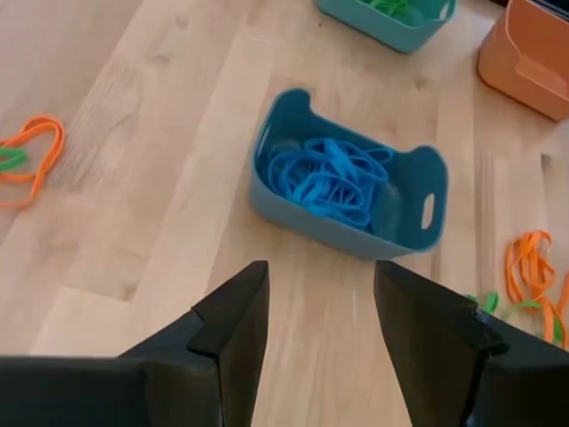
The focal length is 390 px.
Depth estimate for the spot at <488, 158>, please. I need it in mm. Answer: Estimated at 423mm.
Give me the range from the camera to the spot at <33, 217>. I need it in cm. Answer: The spot at <33, 217> sits about 27.2cm away.
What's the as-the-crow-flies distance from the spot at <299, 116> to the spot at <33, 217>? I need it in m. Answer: Close to 0.216m.
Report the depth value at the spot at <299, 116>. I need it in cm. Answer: I'd estimate 32.7cm.
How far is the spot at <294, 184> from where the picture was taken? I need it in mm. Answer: 321mm.
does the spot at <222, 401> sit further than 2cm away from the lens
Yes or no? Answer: yes
